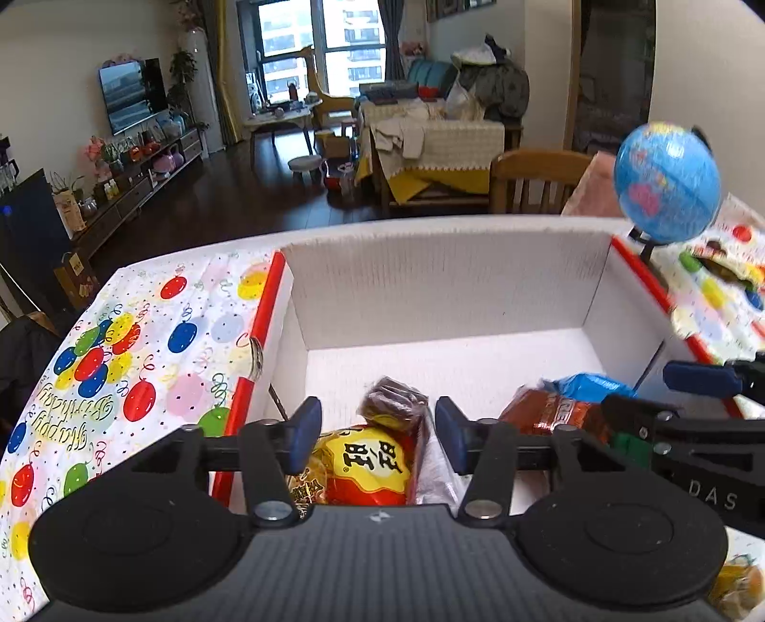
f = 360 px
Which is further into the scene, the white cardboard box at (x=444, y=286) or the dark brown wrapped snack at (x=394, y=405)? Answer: white cardboard box
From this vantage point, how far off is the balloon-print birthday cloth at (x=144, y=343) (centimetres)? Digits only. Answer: 33.8
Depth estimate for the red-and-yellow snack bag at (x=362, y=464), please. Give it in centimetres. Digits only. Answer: 17.1
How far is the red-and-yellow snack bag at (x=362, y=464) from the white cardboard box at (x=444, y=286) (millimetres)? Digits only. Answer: 161
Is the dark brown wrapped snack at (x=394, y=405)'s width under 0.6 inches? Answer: no
